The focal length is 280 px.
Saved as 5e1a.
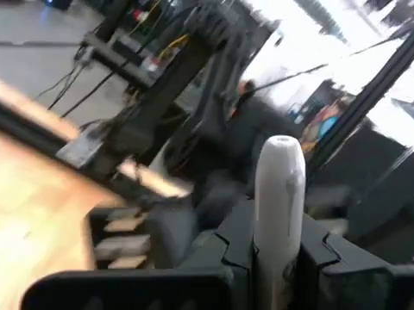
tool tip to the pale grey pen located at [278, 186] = 5 centimetres
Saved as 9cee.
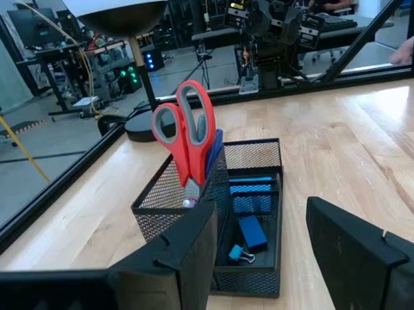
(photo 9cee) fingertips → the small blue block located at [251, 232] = 20 centimetres
